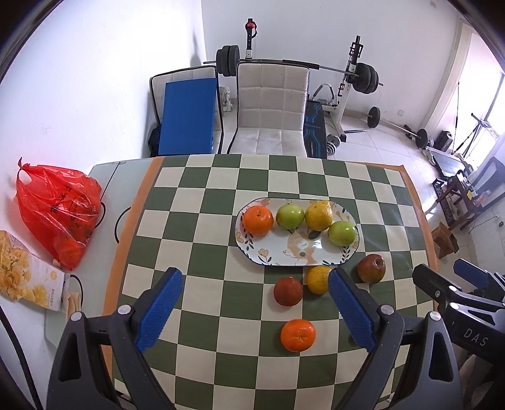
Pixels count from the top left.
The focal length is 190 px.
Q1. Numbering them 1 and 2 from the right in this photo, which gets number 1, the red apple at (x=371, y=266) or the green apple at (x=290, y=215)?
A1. The red apple

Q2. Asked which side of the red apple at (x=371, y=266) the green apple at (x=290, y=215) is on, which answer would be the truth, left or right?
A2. Left

